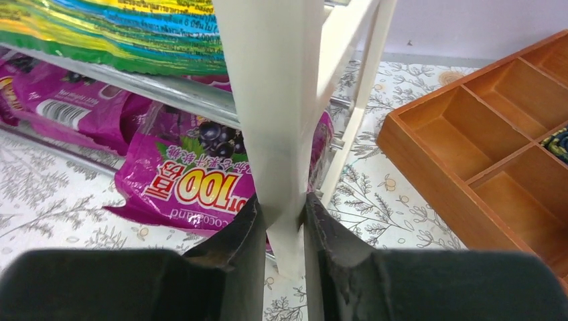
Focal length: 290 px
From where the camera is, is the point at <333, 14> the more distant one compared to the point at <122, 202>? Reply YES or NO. NO
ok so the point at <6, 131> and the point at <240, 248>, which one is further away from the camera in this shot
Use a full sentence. Of the point at <6, 131> and the point at <240, 248>, the camera is farther from the point at <6, 131>.
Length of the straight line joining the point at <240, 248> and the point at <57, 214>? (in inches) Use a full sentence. In the real scene, the point at <240, 248> and the point at <57, 214> are separated by 11.2 in, point to point.
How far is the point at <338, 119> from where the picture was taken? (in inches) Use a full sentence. The depth of the point at <338, 119> is 12.0 in.
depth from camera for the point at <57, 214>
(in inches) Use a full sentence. From where the picture was taken, the point at <57, 214> is about 10.7 in away.
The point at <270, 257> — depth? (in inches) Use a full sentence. In this image, the depth of the point at <270, 257> is roughly 9.7 in.
